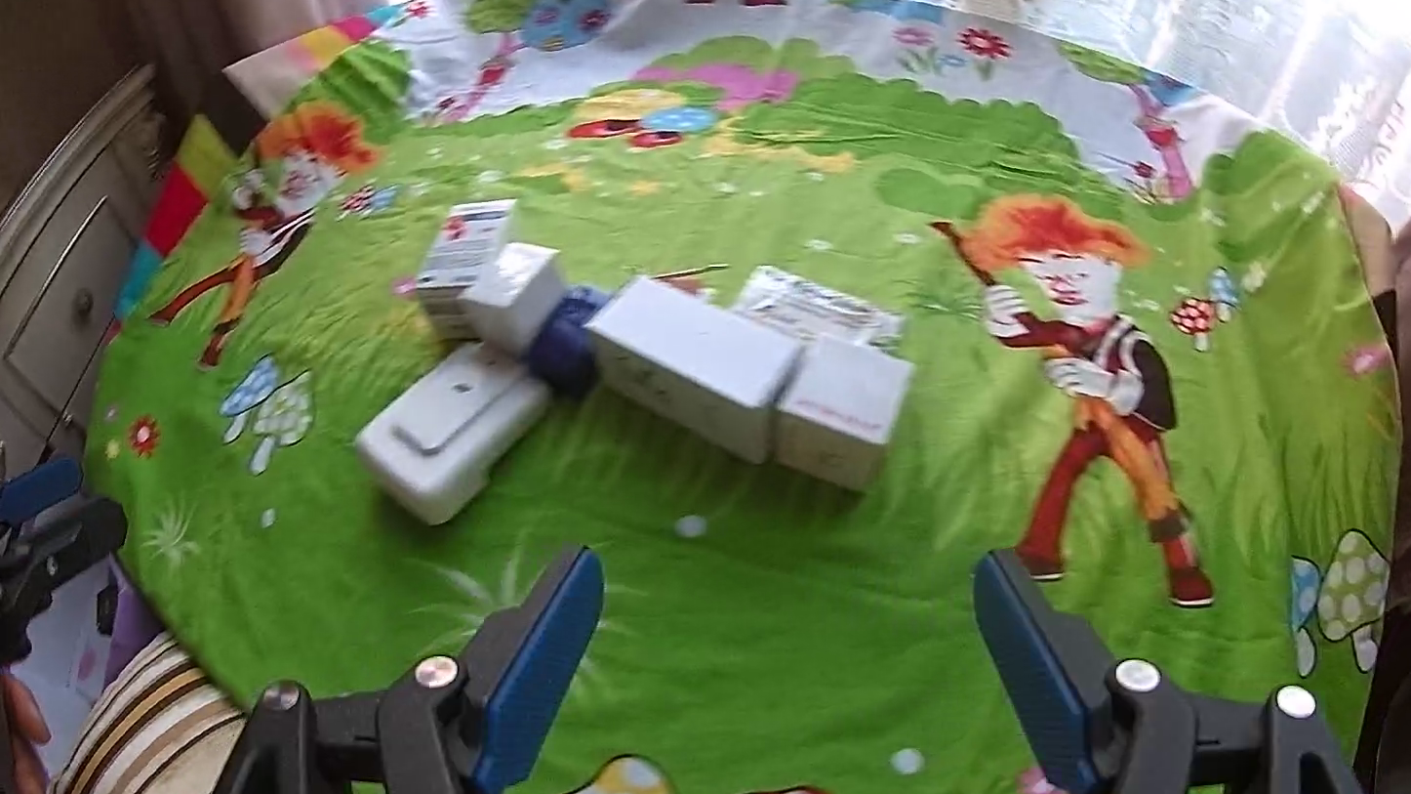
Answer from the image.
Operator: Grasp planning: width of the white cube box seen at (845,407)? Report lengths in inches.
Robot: 1.6 inches
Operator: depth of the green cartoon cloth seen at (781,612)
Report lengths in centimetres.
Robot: 21.2 centimetres
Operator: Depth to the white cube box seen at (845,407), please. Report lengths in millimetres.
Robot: 216 millimetres
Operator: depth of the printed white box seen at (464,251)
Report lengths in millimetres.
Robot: 265 millimetres
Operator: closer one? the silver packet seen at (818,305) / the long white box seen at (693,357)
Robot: the long white box
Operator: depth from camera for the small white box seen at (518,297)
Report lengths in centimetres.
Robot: 23.8 centimetres
